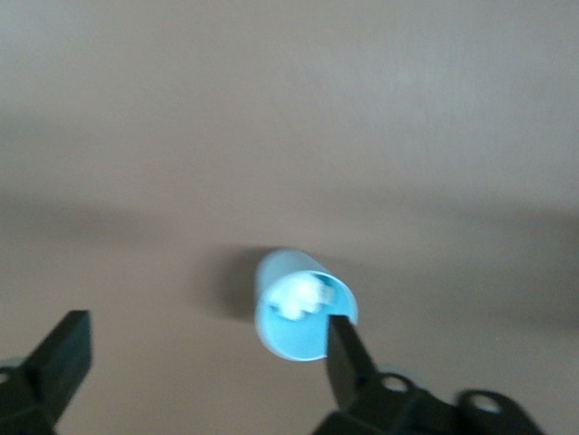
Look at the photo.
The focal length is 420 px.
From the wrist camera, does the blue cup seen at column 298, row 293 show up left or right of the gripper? right
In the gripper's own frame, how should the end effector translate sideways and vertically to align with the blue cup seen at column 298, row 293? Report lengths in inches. 2.5 in to the right, then 2.0 in down
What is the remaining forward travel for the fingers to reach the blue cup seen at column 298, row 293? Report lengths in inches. 7.5 in
